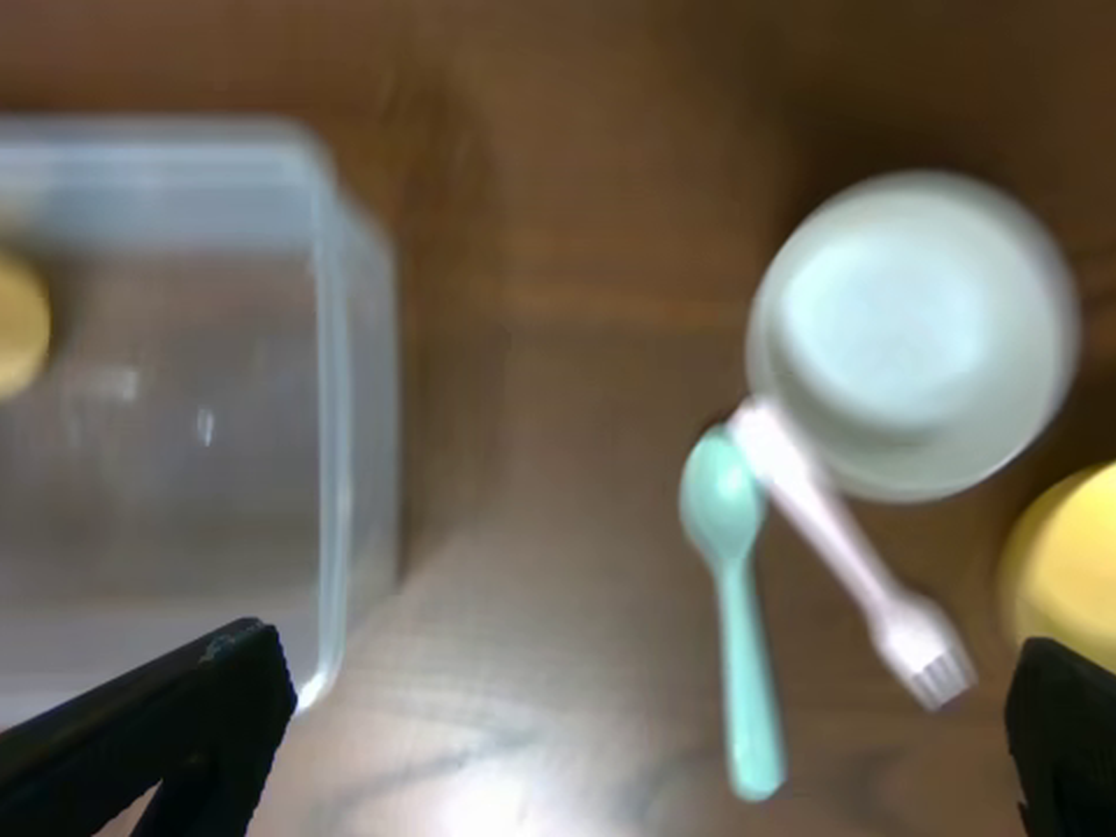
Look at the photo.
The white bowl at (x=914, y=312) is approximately 0.141m in width.
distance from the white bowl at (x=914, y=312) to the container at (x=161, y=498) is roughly 0.346m
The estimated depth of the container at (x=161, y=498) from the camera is 0.336m.
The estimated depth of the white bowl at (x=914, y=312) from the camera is 0.332m.
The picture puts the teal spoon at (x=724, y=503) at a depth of 0.329m.
